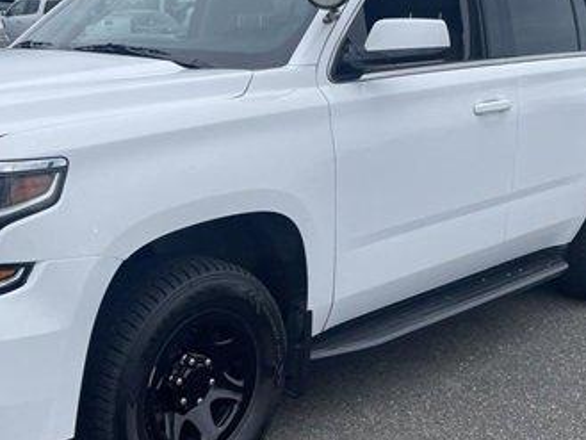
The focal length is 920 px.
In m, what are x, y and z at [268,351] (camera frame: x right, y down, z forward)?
(-0.09, 0.47, 3.27)

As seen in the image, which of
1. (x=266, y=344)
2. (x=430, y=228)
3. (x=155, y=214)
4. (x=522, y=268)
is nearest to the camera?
(x=155, y=214)

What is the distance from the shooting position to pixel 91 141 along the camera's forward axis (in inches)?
101

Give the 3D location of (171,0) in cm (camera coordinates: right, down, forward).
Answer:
(-52, -95, 397)

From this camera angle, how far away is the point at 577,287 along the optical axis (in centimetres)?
551

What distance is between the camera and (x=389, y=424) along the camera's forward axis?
3.84m

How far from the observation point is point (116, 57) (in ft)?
11.6

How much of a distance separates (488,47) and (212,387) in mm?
2089

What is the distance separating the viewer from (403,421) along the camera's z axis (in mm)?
3886

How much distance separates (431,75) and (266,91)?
0.97 m

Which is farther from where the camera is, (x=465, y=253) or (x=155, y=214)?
(x=465, y=253)

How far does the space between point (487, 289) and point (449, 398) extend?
0.56 m

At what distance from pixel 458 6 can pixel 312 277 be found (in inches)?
61.3

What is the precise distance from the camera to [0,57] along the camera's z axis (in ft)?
12.2

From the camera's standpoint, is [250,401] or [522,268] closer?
[250,401]

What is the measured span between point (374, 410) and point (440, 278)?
64 centimetres

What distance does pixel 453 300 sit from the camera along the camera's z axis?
4.18 meters

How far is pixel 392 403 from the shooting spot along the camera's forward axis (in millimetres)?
4053

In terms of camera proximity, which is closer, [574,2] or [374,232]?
[374,232]

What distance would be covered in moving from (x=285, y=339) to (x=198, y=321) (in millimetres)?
455

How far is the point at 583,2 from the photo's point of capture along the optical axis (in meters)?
5.08

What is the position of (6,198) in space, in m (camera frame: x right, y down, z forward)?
(-0.77, -0.06, 2.42)

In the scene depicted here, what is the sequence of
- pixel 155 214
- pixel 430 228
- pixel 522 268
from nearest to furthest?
pixel 155 214 → pixel 430 228 → pixel 522 268
